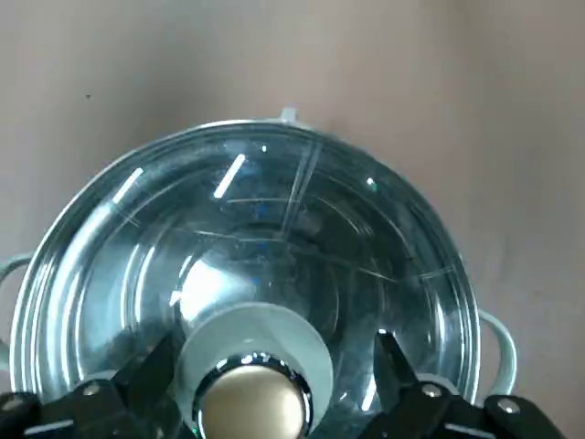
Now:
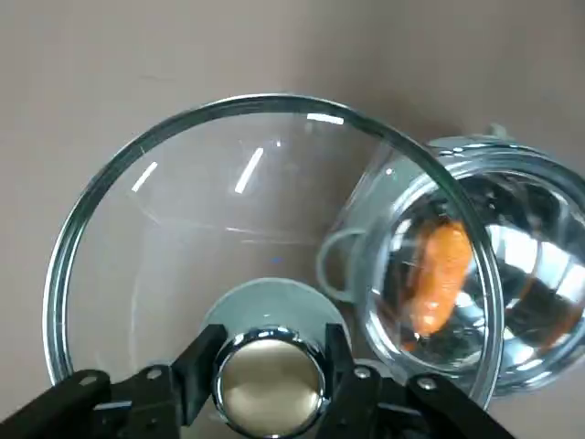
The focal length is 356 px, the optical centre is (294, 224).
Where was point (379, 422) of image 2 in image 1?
on the gripper
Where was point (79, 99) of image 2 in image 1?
out of view
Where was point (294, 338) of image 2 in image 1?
moved
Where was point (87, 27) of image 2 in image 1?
out of view
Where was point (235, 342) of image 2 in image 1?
moved
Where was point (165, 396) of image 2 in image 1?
on the gripper
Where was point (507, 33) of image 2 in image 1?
[341, 25]
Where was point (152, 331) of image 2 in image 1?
out of view
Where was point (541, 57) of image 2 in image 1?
[384, 56]
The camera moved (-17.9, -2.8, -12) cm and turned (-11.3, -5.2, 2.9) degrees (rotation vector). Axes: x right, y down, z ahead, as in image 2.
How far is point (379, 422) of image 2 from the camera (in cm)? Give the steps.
In image 1: it moves with the camera, so can't triangulate
Depth ~ 7.6 cm
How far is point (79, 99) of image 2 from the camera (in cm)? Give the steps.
In image 1: out of view, so can't triangulate
Depth ~ 41.8 cm
